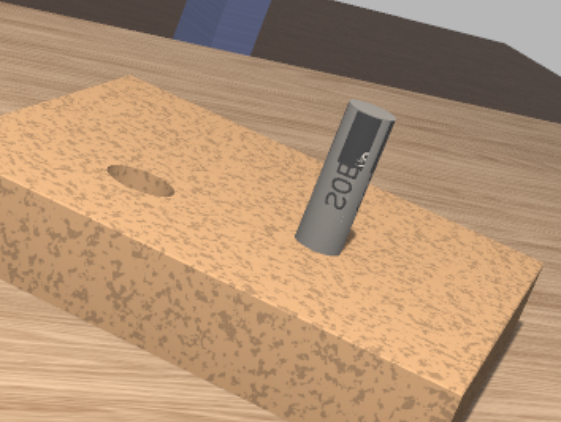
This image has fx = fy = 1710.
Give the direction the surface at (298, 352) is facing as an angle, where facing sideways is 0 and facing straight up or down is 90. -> 0°.
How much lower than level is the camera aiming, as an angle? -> 16°.
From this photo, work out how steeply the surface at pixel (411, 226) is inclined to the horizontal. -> 0°.
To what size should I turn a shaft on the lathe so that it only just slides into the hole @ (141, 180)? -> 2.2 cm.
